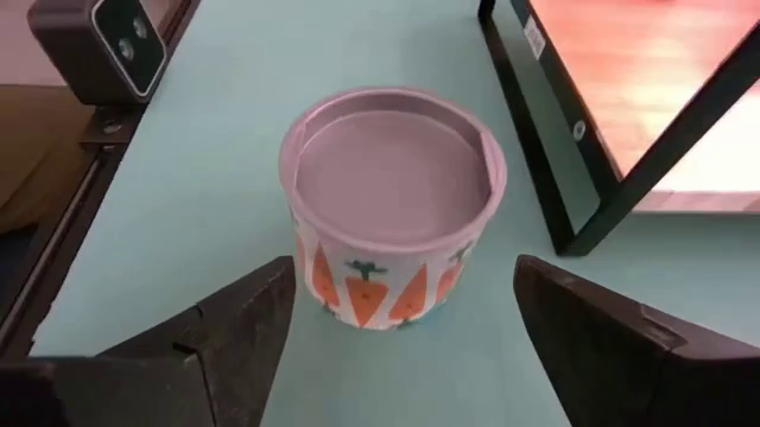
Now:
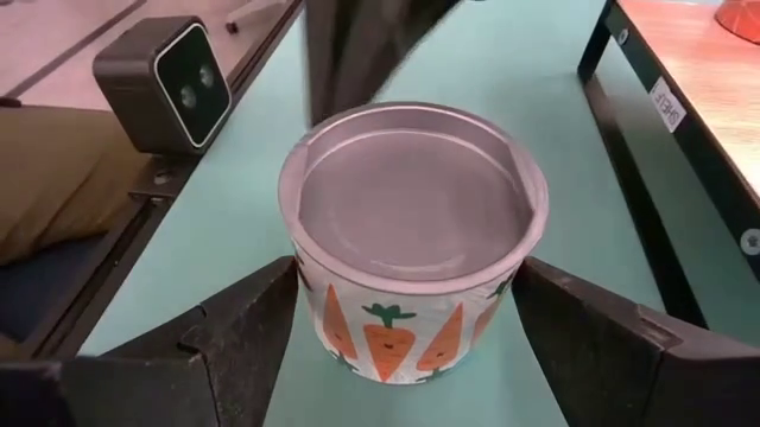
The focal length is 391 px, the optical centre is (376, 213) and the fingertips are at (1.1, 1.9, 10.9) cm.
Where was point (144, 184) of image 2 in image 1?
[93, 134]
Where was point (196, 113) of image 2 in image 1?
[135, 64]
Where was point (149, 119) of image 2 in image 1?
[92, 71]
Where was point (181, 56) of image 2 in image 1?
[114, 8]
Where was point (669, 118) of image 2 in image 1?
[536, 48]
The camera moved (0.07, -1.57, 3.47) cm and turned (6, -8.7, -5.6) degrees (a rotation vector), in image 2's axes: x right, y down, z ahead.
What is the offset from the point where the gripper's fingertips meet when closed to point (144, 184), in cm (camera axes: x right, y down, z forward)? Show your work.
Match in image 1: (93, 134)
Lens distortion: small
Without the rotation = (93, 134) rotated by (-6, 8.7, 5.6) degrees = (185, 159)
Shift in x = 185 - 144 = 41 px
Pixels from centre = 185 - 376 = -191 px
Depth = (focal length × move right - pixels from centre × move ahead) / shift = (391 × 0.07 - (-191) × 3.47) / 41 = (27.37 - (-662.77)) / 41 = 690.14 / 41 = 16.8 cm
Right of the camera = (x - centre x) × depth / focal length = (144 - 376) × 16.8 / 391 = -10.0 cm
Down from the camera = (y - centre y) × depth / focal length = (184 - 213) × 16.8 / 391 = -1.2 cm
From the fingertips = (right, down, depth) - fingertips = (-10.0, -1.2, 16.8) - (1.1, 1.9, 10.9) = (-11.1, -3.1, 5.9) cm
Between the fingers? no
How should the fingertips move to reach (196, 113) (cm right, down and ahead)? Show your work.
Match in image 1: (135, 64)
Lens distortion: small
Without the rotation = (135, 64) rotated by (-6, 8.7, 5.6) degrees = (229, 101)
Shift in x = 229 - 196 = 33 px
Pixels from centre = 229 - 376 = -147 px
Depth = (focal length × move right - pixels from centre × move ahead) / shift = (391 × 0.07 - (-147) × 3.47) / 33 = (27.37 - (-510.09)) / 33 = 537.46 / 33 = 16.3 cm
Right of the camera = (x - centre x) × depth / focal length = (196 - 376) × 16.3 / 391 = -7.5 cm
Down from the camera = (y - centre y) × depth / focal length = (113 - 213) × 16.3 / 391 = -4.2 cm
From the fingertips = (right, down, depth) - fingertips = (-7.5, -4.2, 16.3) - (1.1, 1.9, 10.9) = (-8.6, -6.1, 5.4) cm
Between the fingers? no
